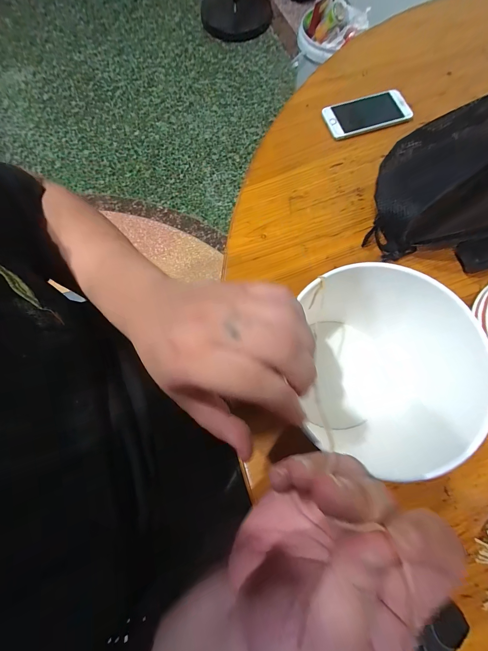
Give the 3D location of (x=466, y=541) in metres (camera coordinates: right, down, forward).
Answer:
(0.241, 0.235, 0.284)

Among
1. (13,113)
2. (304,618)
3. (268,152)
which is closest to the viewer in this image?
(304,618)

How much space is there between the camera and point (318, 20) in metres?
1.100

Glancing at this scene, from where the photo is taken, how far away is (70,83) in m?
1.434

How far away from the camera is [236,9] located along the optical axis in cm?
144.7

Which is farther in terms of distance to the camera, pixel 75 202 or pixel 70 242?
pixel 75 202

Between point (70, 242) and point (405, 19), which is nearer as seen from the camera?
point (70, 242)

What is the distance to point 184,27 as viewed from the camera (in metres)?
1.521

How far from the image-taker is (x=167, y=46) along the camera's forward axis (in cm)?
151.7

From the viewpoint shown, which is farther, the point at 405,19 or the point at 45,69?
the point at 45,69

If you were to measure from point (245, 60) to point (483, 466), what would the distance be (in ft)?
6.634

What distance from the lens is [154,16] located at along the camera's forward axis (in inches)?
61.80

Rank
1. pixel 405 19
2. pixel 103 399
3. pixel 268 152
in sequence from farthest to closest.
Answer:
1. pixel 405 19
2. pixel 268 152
3. pixel 103 399

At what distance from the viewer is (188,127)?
1.379 metres

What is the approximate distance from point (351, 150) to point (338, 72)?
16.6 centimetres

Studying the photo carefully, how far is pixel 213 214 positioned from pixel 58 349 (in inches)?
45.76

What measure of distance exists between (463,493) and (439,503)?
0.098 feet

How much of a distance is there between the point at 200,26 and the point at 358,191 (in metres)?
1.949

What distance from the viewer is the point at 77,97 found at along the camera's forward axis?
1.439m

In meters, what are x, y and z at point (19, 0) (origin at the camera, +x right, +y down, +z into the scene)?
(-1.356, -1.959, 1.579)

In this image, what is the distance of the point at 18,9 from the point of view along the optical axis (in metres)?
1.588

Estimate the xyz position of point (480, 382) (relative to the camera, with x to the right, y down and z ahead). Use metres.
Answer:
(0.178, 0.043, 0.197)

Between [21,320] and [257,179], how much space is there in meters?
0.349
